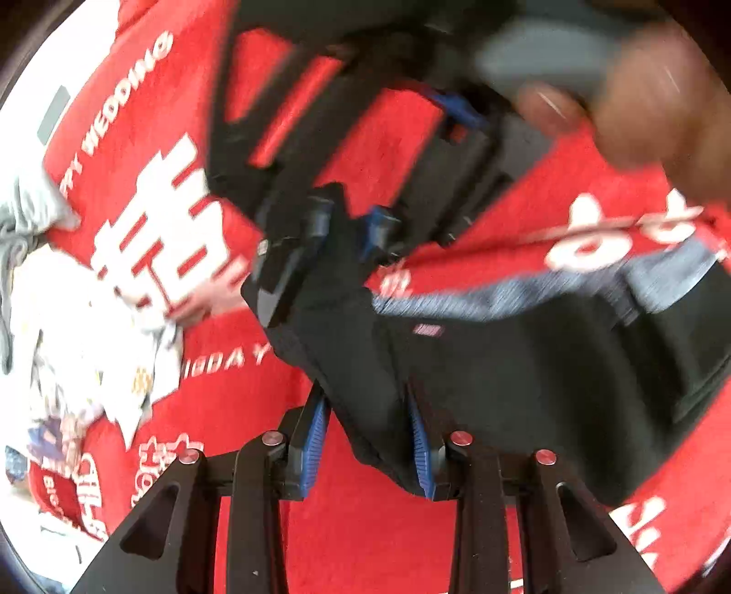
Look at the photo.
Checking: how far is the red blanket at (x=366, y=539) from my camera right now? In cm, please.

approx. 17.8 centimeters

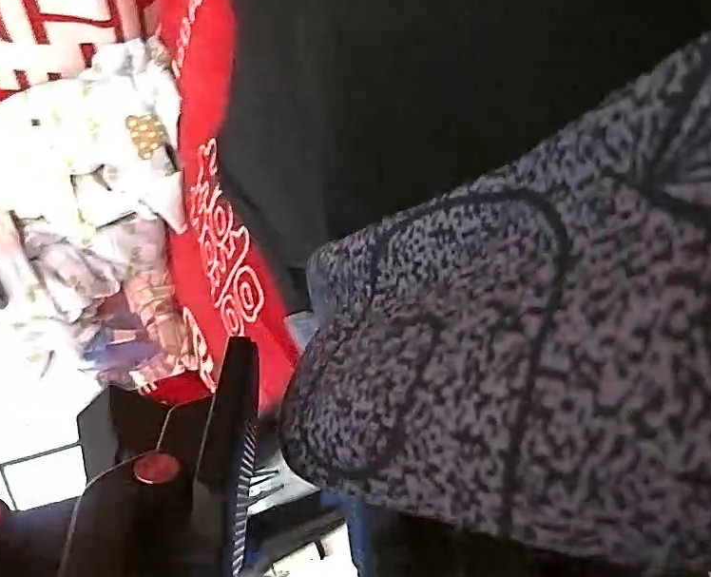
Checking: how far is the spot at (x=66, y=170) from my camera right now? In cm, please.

approx. 62.9 centimeters

